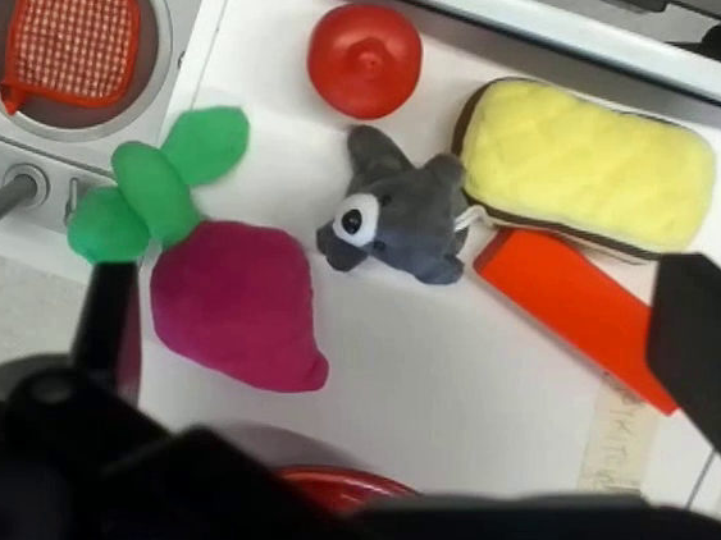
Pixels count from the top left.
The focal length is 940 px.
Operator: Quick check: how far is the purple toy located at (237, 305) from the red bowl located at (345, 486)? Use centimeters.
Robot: Approx. 7 cm
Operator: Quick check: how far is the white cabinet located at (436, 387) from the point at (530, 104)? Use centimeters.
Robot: Approx. 13 cm
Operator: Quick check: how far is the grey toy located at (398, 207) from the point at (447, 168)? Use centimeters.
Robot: Approx. 2 cm
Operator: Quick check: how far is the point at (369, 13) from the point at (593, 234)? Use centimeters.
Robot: Approx. 11 cm
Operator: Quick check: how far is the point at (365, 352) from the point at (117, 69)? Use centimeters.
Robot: Approx. 46 cm
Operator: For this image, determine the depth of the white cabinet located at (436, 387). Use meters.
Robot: Approx. 0.39 m
